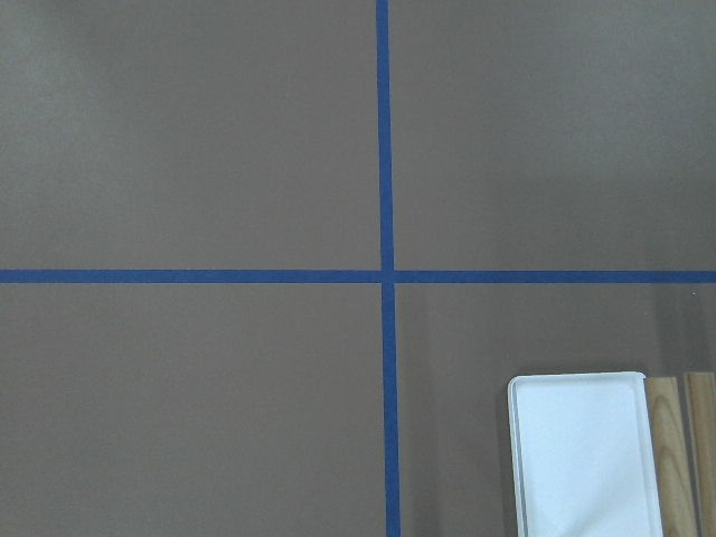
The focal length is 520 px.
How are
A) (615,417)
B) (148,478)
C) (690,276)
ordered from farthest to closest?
(690,276)
(615,417)
(148,478)

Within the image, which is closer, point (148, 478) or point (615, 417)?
point (148, 478)

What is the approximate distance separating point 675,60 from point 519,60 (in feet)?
0.457

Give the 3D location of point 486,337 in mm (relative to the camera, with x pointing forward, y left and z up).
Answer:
(392, -96, -49)

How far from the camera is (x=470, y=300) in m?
0.396

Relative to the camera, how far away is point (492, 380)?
0.386 m

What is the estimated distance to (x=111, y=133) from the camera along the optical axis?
40.0 cm

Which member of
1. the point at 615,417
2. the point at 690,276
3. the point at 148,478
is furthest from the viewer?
the point at 690,276

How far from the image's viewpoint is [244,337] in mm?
379

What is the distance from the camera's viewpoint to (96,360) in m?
0.368

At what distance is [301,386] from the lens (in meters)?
0.375

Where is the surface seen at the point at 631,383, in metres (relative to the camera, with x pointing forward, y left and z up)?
(0.390, -0.205, -0.084)

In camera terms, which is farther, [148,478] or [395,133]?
[395,133]

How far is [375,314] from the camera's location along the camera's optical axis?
389 mm

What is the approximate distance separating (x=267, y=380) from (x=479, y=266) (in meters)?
0.181

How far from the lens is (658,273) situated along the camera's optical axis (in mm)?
411

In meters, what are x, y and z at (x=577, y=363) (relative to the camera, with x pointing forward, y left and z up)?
(0.393, -0.166, -0.069)

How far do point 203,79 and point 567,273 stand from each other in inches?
12.81

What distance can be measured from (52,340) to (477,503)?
0.323 meters

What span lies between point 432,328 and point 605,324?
135 mm

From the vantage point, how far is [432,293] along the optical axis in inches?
15.55

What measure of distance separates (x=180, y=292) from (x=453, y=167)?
231mm
